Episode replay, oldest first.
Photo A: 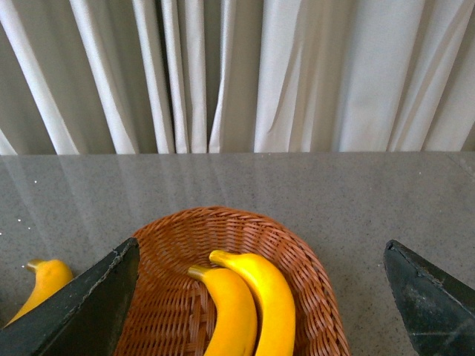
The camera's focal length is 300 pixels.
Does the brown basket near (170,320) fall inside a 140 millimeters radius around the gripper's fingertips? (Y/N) N
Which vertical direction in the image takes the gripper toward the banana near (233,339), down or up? down
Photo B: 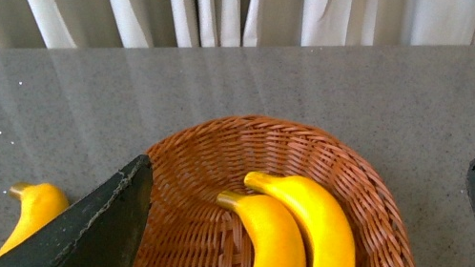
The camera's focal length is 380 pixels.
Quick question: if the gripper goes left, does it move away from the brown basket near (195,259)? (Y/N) N
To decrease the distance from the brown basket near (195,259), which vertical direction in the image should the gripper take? down
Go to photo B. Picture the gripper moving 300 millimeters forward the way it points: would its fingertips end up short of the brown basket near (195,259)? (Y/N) N
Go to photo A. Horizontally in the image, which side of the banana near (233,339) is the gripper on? right
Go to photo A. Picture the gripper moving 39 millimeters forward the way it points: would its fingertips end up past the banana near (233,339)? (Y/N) N
